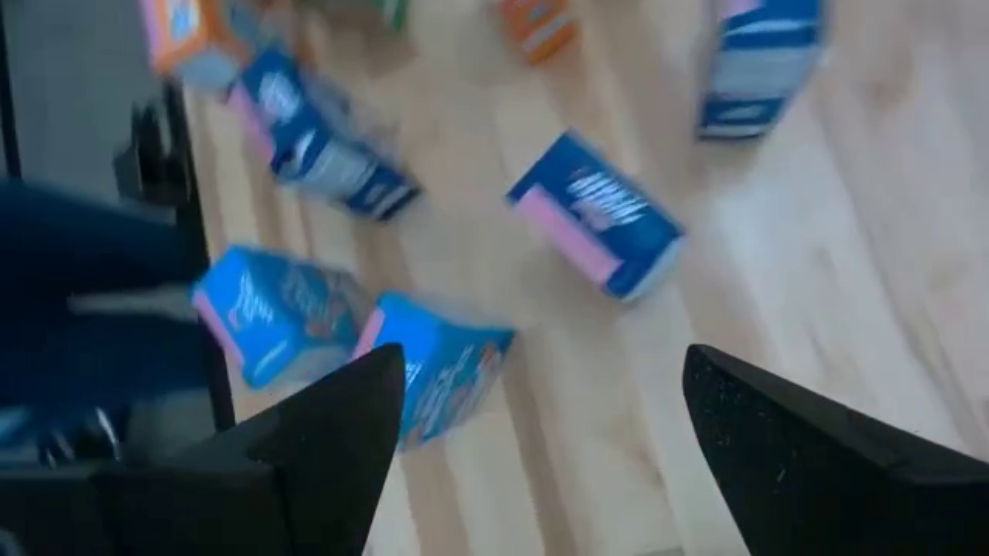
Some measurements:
Pushing the orange box at (541, 23) to the blue box at (770, 30) moves it, in depth from the camera, closer
The side of the image the orange box at (541, 23) must move toward to reach the blue box at (770, 30) is the right.
